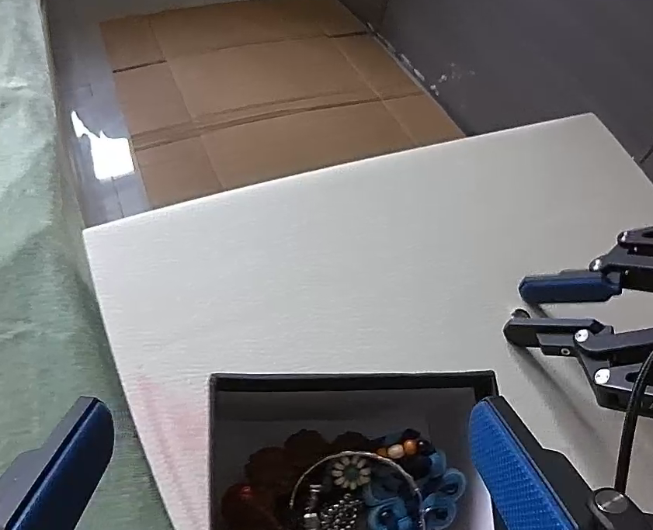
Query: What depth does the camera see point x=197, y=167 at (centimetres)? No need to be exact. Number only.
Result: 83
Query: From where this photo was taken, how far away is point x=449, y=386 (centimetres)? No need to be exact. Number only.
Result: 16
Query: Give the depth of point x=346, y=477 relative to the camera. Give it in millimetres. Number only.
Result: 159
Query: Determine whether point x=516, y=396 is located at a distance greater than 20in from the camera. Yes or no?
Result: No.
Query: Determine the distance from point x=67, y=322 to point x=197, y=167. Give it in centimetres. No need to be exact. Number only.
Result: 67
